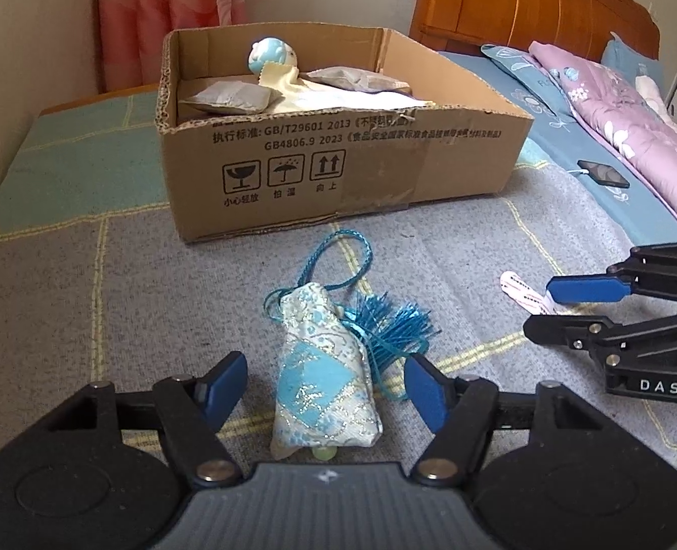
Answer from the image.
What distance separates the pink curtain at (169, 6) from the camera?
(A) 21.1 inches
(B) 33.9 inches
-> A
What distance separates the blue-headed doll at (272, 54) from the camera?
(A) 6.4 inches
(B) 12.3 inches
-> B
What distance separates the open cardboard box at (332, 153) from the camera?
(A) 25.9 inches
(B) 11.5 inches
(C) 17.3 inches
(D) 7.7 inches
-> D
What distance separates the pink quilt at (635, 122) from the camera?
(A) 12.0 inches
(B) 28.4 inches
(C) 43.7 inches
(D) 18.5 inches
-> B
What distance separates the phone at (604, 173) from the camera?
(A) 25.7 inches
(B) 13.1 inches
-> A
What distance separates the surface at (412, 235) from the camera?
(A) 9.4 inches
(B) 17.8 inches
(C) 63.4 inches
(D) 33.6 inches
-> A
